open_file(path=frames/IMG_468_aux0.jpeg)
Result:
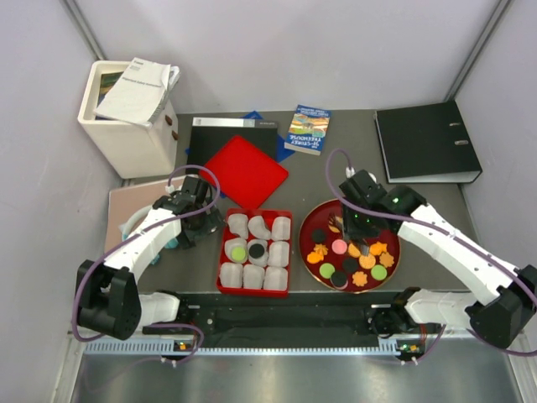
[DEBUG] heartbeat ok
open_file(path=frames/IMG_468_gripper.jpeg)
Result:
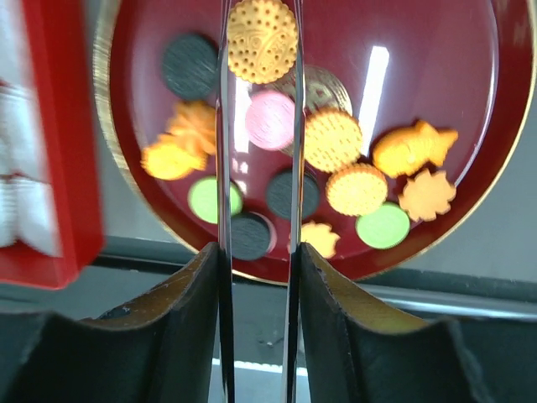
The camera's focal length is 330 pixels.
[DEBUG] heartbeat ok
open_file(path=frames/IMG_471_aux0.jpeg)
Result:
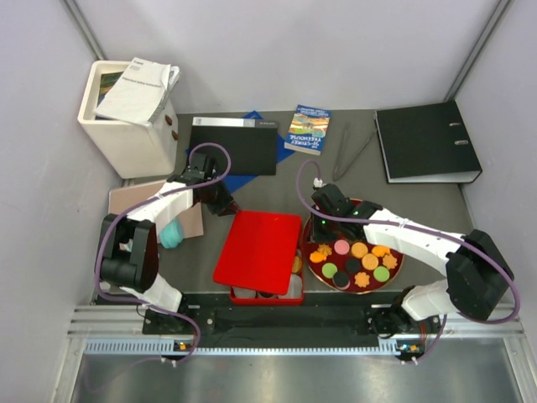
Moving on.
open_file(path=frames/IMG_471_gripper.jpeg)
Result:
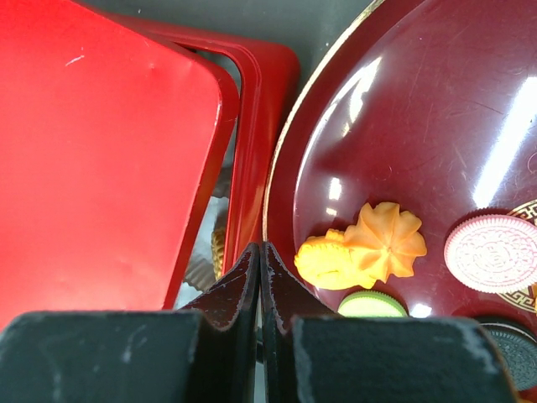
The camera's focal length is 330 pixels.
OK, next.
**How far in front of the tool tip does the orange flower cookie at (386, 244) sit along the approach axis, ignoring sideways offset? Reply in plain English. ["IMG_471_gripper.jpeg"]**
About 1.4 cm.

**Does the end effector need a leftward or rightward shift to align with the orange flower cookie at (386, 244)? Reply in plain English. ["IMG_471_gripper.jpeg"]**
Going by the photo, right.

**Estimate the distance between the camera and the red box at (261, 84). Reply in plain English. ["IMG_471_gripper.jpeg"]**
That's 12.5 cm.

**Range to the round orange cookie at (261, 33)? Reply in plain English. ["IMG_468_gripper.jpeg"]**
Roughly 18.5 cm from the viewpoint.

